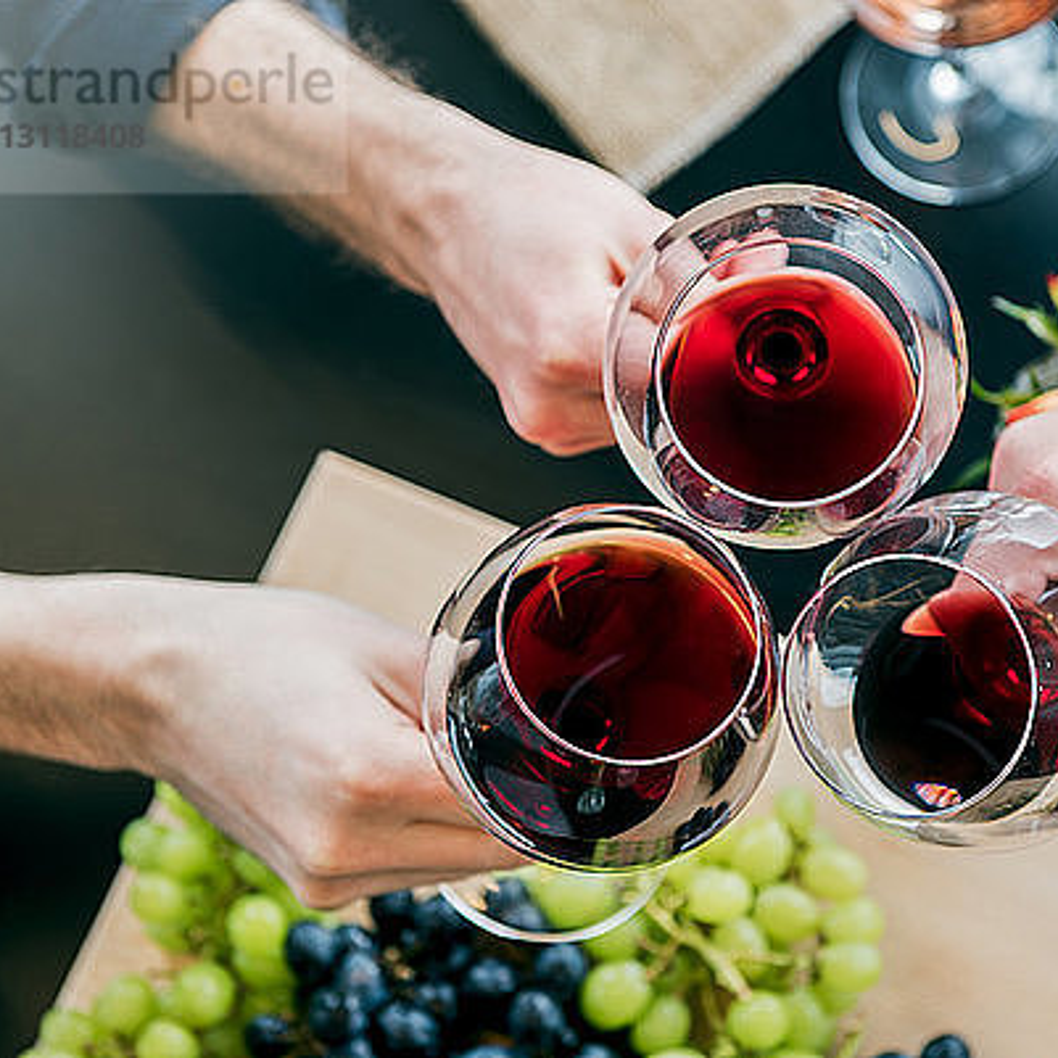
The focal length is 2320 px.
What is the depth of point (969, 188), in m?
0.901
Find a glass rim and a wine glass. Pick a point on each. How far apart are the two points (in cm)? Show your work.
Glass rim: at (684, 536), depth ≈ 62.4 cm
Wine glass: at (597, 711), depth ≈ 64.4 cm
Offset across the image ≈ 5.4 cm
Depth offset = 64.4 − 62.4 = 2.0 cm
Total distance = √(offset across the image² + depth offset²) = √(5.4² + 2.0²) = 5.8 cm
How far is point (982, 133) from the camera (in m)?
0.921
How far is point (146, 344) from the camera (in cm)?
93.5
